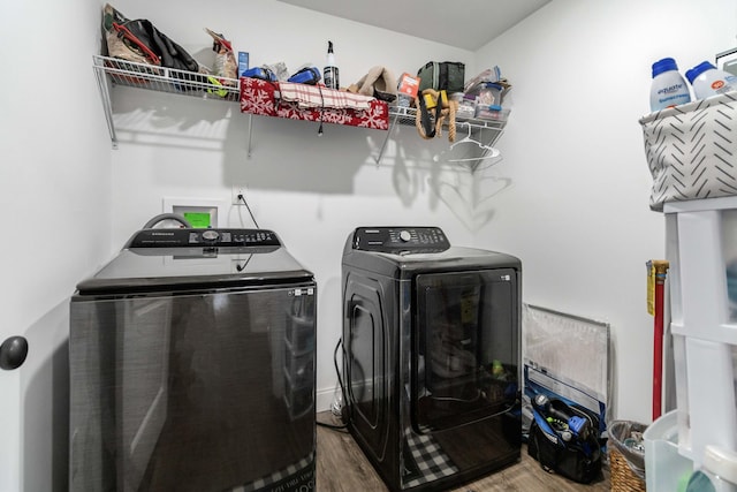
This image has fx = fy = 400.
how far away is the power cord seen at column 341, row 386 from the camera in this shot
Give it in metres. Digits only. 1.85
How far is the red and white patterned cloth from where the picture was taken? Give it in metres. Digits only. 1.57
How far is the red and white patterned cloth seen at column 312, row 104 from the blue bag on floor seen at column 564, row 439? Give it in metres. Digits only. 1.55
